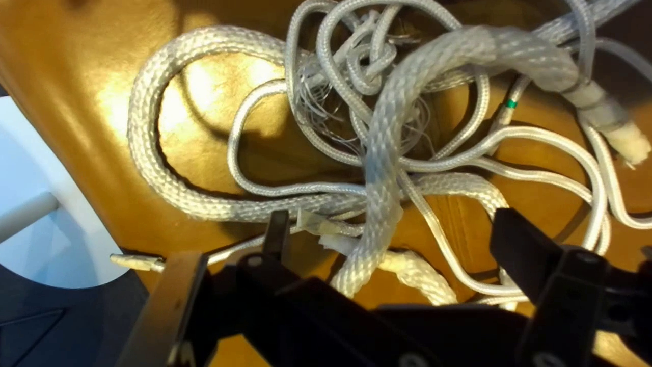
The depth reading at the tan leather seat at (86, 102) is 8.4 inches.
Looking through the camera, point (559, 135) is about 8.1 inches away.
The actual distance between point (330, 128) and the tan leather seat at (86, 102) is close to 5.5 inches.
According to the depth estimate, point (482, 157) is 8.4 inches from the camera.
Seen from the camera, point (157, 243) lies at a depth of 9.6 inches.
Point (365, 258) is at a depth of 8.0 inches.
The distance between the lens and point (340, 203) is 8.8 inches.
